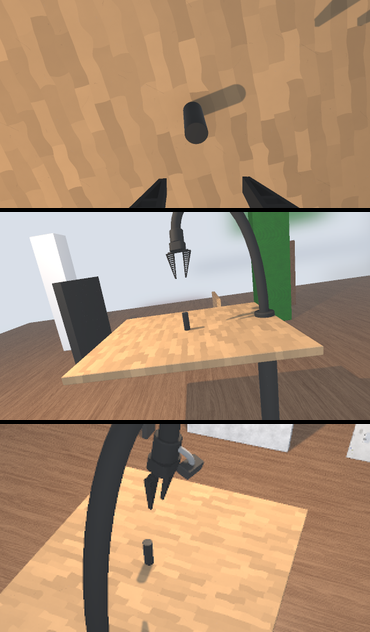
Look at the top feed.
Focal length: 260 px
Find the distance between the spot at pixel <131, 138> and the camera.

about 38.7 cm

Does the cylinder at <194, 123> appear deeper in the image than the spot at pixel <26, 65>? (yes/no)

no

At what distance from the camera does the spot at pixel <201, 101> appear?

about 37.3 cm

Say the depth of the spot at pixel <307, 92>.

about 37.4 cm

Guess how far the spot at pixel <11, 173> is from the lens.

about 39.9 cm

